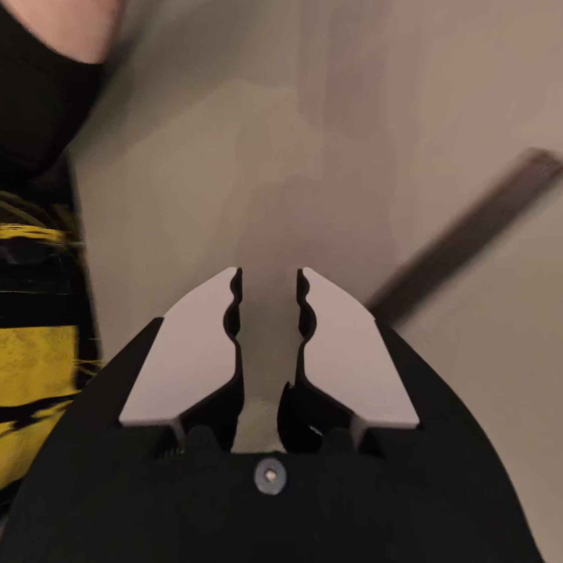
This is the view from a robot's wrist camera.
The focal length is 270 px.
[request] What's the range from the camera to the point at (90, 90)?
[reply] That's 232 mm.
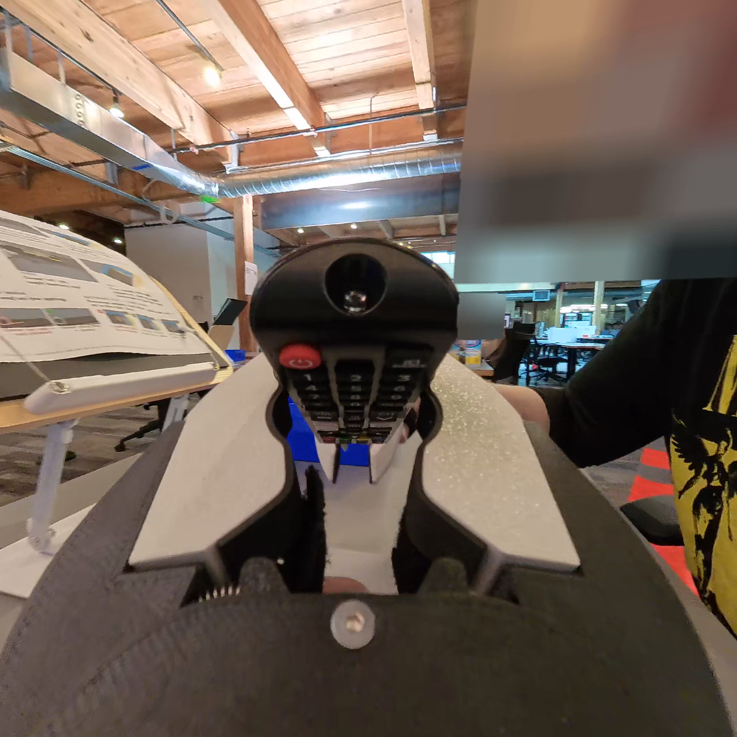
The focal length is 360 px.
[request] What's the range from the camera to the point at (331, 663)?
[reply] That's 44 mm.
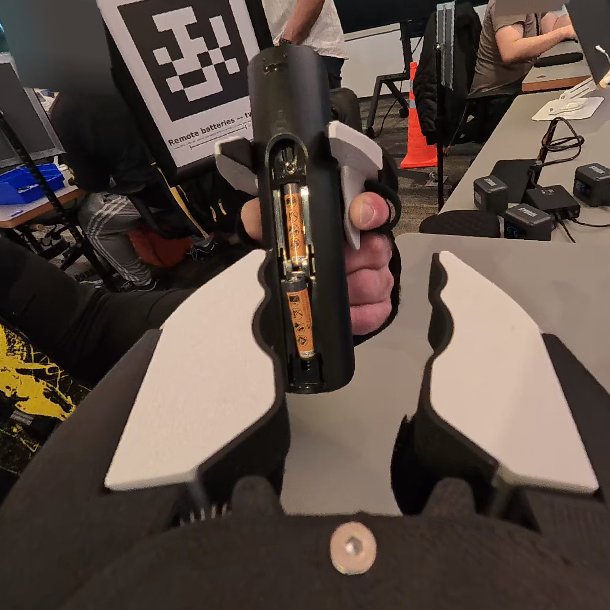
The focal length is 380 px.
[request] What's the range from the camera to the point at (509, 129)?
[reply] That's 1113 mm.
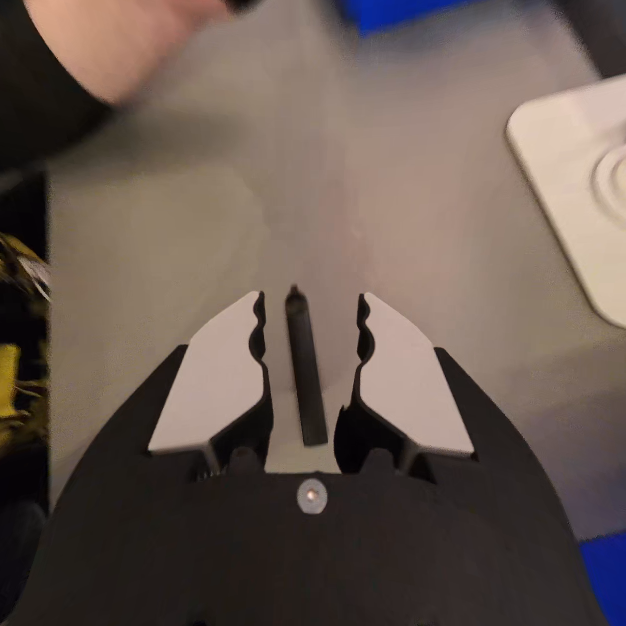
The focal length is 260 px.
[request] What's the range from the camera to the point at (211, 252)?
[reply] That's 252 mm.
